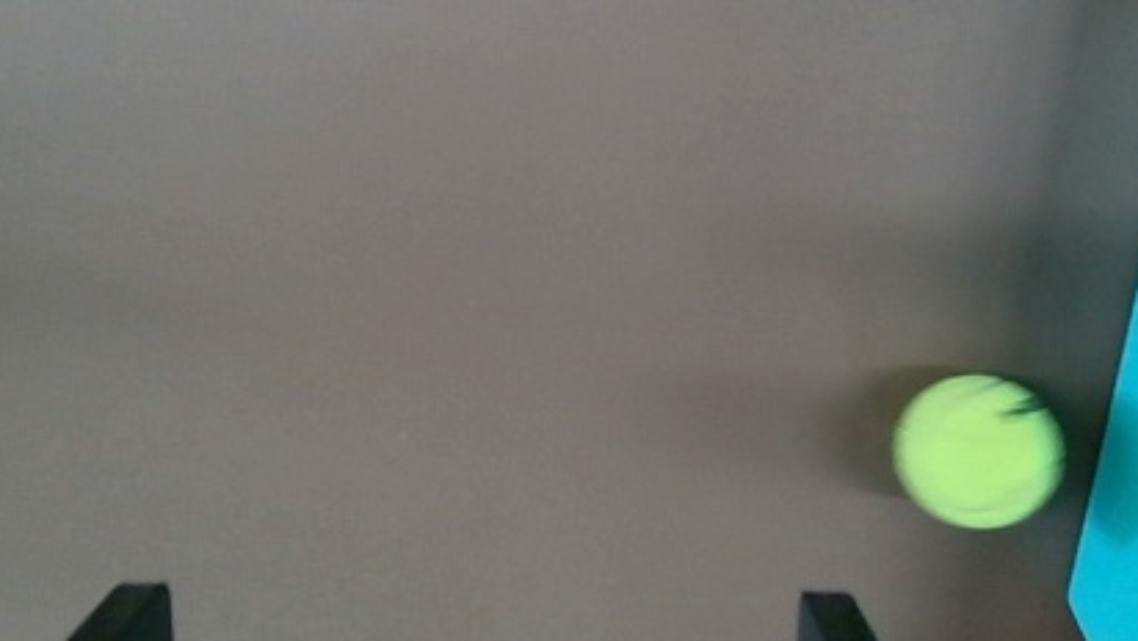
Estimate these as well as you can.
1. How much is the width of the tennis ball (mm)? Roughly is fine. Tell me briefly.
67 mm, roughly.
